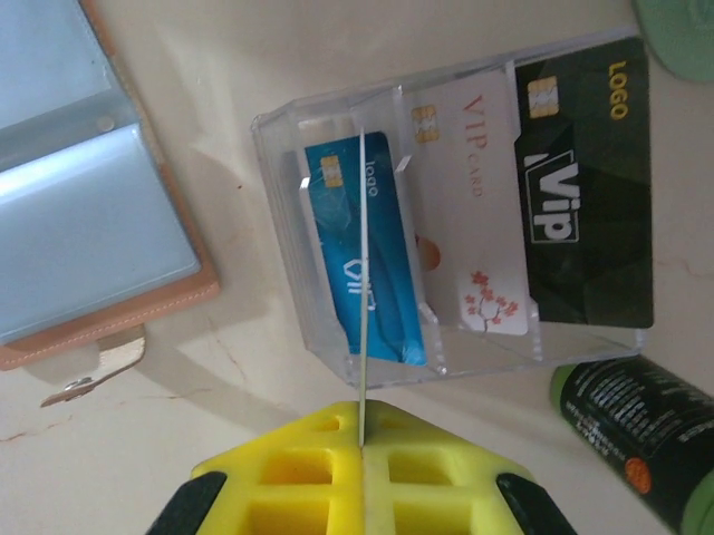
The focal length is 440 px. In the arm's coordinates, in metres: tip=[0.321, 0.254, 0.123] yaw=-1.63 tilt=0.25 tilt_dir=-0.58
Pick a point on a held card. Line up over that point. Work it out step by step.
Held card: pixel (391, 256)
Where the gripper would land: (335, 305)
Gap right in the image ≈ 0.019 m
Gap up in the image ≈ 0.021 m
Image right, in the arm's axes = (cos(yaw), sin(yaw)) = (cos(-1.63), sin(-1.63)) = (-0.059, -0.998)
Image up, in the arm's axes = (-sin(yaw), cos(yaw)) = (0.998, -0.059)
Move = gap right · image right + gap up · image up = 0.019 · (-0.059, -0.998) + 0.021 · (0.998, -0.059) = (0.020, -0.020) m
New position = tip + move = (0.321, 0.254) + (0.020, -0.020) = (0.341, 0.234) m
Length of the move = √(0.020² + (-0.020)²) = 0.028 m
Lined up before the move (within 0.02 m)? 0.028 ≥ 0.02, so no
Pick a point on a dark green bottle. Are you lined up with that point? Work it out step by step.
Dark green bottle: pixel (642, 446)
Where the gripper would land: (335, 305)
Gap right in the image ≈ 0.111 m
Gap up in the image ≈ -0.049 m
Image right, in the arm's axes = (cos(yaw), sin(yaw)) = (cos(-1.63), sin(-1.63)) = (-0.059, -0.998)
Image up, in the arm's axes = (-sin(yaw), cos(yaw)) = (0.998, -0.059)
Move = gap right · image right + gap up · image up = 0.111 · (-0.059, -0.998) + (-0.049) · (0.998, -0.059) = (-0.055, -0.108) m
New position = tip + move = (0.321, 0.254) + (-0.055, -0.108) = (0.266, 0.146) m
Length of the move = √((-0.055)² + (-0.108)²) = 0.121 m
Lined up (within 0.02 m)? 0.121 ≥ 0.02, so no
